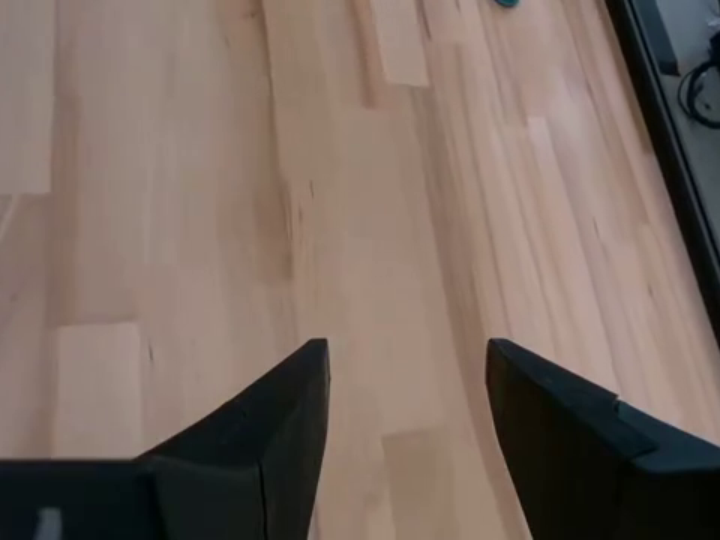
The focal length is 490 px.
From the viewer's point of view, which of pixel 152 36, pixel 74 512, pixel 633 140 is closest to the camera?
pixel 74 512

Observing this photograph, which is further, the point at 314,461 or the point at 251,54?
the point at 251,54

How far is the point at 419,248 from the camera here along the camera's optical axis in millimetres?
360

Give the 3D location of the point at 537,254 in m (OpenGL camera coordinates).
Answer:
(0.148, 0.013, -0.398)

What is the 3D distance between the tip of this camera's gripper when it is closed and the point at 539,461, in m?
0.036

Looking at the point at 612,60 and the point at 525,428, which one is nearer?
the point at 525,428

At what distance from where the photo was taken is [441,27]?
17.21 inches

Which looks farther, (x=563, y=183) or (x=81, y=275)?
(x=563, y=183)

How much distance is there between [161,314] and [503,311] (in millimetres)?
242

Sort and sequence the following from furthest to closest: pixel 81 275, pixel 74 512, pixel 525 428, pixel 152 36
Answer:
pixel 152 36
pixel 81 275
pixel 525 428
pixel 74 512

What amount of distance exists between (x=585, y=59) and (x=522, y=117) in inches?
5.18

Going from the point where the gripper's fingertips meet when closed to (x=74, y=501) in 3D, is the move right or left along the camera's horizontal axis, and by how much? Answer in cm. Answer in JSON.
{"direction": "left", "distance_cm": 3.3}

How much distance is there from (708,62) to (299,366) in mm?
2585

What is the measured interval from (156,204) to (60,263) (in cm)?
6.3

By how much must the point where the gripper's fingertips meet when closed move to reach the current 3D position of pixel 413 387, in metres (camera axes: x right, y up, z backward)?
(0.024, -0.060, -0.217)

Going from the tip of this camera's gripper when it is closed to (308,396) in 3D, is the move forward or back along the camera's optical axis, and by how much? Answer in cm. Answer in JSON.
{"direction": "back", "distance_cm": 3.2}

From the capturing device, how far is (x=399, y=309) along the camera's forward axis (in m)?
0.339

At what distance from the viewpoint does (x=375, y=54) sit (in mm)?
401

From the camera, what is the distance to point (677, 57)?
2154mm

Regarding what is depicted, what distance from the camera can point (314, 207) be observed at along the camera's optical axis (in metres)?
0.340

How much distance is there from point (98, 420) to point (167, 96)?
21.0 cm

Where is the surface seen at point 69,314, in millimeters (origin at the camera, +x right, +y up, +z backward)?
(-161, -25, -270)

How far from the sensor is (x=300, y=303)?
1.038 feet

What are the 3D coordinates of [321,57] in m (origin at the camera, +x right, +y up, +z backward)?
(-0.030, 0.167, -0.381)

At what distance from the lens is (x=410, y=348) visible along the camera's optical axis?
33.4cm

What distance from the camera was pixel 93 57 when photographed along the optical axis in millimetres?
319
